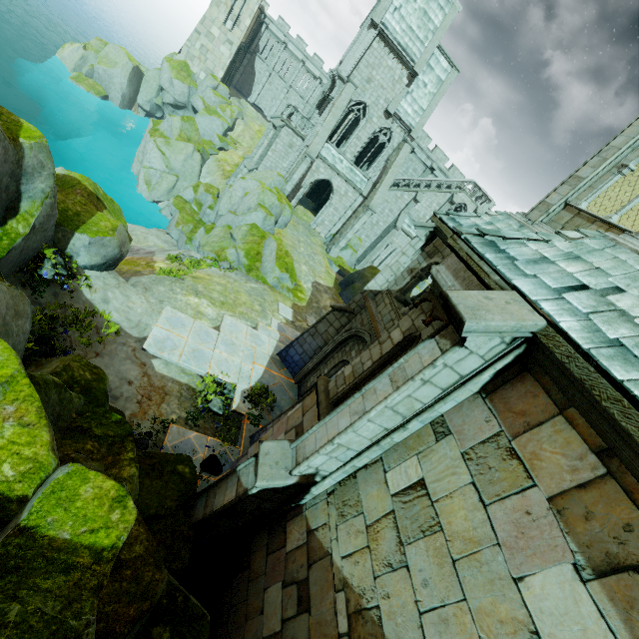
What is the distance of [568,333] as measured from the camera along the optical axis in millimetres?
3408

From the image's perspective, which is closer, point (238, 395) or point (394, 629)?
point (394, 629)

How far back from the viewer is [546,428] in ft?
11.4

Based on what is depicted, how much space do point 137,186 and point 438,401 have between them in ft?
120

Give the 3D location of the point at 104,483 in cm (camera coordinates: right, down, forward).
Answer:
(-231, 176, 343)

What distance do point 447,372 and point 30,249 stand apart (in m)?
9.90

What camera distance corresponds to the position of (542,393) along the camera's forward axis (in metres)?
3.68

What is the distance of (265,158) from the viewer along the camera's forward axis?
30.3 m

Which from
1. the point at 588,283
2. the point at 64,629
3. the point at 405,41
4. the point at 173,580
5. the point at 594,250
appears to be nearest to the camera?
the point at 64,629

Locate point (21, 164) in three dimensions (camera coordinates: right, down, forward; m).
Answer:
(-6.43, -3.35, 6.89)

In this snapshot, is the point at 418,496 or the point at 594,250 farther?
the point at 594,250

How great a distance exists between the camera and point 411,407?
4.61m

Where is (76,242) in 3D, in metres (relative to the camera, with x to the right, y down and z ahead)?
(-7.08, -2.25, 9.30)

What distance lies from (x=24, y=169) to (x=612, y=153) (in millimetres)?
13790

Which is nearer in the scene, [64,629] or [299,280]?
[64,629]

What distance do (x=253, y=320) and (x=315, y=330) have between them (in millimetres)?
3620

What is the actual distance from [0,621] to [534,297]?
18.8ft

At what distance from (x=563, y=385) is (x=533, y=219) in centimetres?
730

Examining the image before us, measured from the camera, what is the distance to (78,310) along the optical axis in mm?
8969

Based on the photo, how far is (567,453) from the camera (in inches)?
127

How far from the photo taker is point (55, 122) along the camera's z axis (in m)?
35.1

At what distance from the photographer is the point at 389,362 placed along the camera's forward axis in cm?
630

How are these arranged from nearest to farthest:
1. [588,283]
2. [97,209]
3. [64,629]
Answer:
[64,629] < [588,283] < [97,209]
